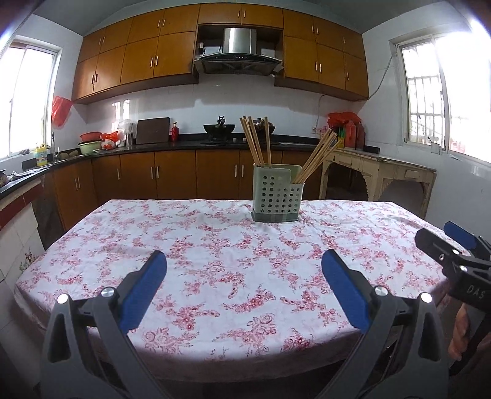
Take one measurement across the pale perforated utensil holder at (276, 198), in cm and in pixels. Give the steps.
Physical size ≈ 13.1 cm
Edges: (253, 192), (302, 194)
Apparent size = √((302 − 253)² + (194 − 192)²) = 49 px
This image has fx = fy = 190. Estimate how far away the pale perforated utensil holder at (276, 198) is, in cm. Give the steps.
Distance = focal length × physical size / apparent size = 190 × 13.1 / 49 = 50.8 cm
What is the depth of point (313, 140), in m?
2.166
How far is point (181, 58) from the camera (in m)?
1.394
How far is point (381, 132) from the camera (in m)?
1.610
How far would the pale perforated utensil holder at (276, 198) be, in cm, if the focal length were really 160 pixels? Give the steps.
Distance = focal length × physical size / apparent size = 160 × 13.1 / 49 = 42.8 cm
